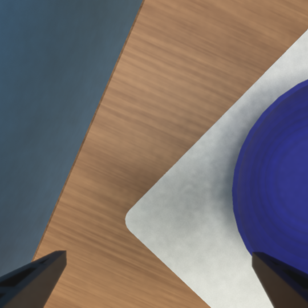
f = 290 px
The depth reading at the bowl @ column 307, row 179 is 21.2 cm.
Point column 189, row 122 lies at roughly 21.7 cm from the camera.
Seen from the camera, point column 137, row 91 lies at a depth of 21.6 cm.
